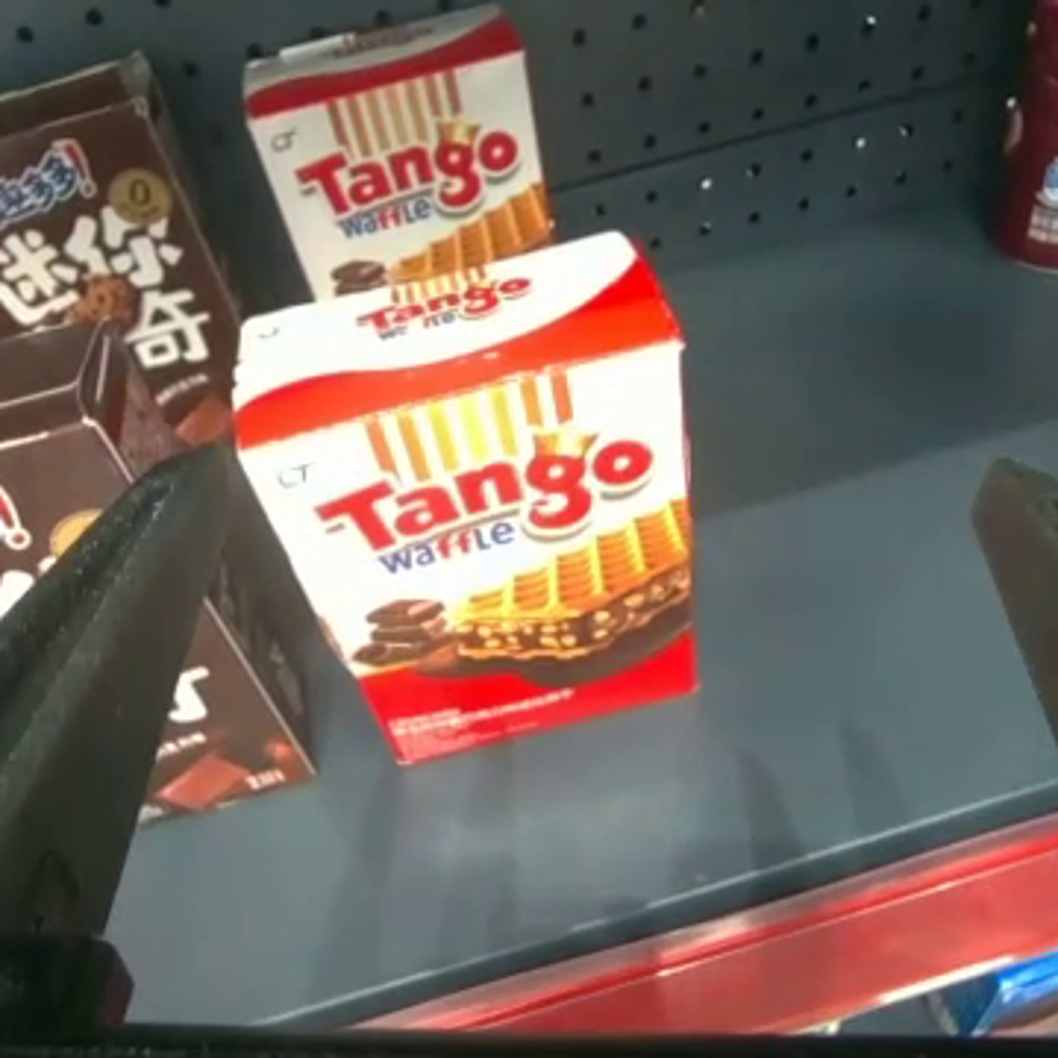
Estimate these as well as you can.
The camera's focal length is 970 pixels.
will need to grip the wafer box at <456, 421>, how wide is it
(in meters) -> 0.095 meters
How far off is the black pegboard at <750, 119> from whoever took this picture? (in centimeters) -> 41.4 centimeters
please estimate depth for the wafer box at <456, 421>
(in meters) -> 0.208 meters
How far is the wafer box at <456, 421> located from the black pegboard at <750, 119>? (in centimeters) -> 28.1 centimeters
